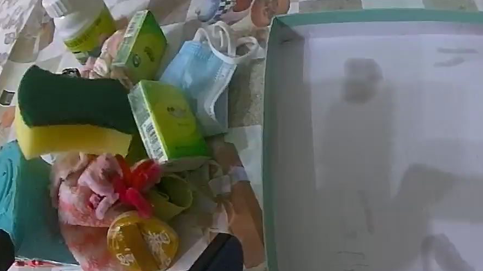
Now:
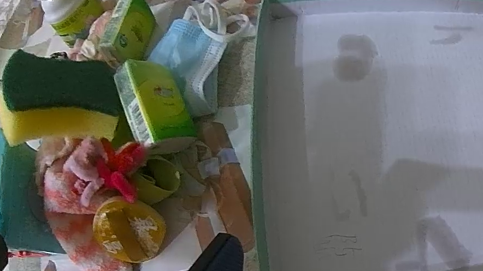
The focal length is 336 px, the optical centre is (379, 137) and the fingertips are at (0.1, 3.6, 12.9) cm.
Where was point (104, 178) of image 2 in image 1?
[119, 193]
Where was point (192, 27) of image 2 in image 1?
[202, 49]
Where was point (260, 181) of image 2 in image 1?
[270, 198]
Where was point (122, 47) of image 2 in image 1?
[135, 66]
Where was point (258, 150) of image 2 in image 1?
[268, 169]
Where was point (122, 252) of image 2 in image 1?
[135, 264]
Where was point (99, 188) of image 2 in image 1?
[114, 202]
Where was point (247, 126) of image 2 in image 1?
[257, 146]
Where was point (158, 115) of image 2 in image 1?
[171, 134]
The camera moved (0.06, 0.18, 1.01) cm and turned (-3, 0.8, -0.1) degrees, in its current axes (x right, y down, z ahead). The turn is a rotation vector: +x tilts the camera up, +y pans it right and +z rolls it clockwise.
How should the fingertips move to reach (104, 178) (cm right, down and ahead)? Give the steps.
Match in image 1: (119, 193)
Lens distortion: too large to triangulate
Estimated depth ≈ 14.8 cm
Right of the camera ≈ -16.2 cm
Down from the camera ≈ 2.4 cm
Offset = (right, down, depth) − fingertips = (-16.2, 2.4, 14.8) − (0.1, 3.6, 12.9) = (-16.3, -1.2, 1.9) cm
Is that point where the fingertips would close? no
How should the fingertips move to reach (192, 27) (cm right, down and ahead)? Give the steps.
Match in image 1: (202, 49)
Lens distortion: too large to triangulate
Estimated depth ≈ 23.1 cm
Right of the camera ≈ -15.2 cm
Down from the camera ≈ -9.0 cm
Offset = (right, down, depth) − fingertips = (-15.2, -9.0, 23.1) − (0.1, 3.6, 12.9) = (-15.3, -12.6, 10.2) cm
Is that point where the fingertips would close? no
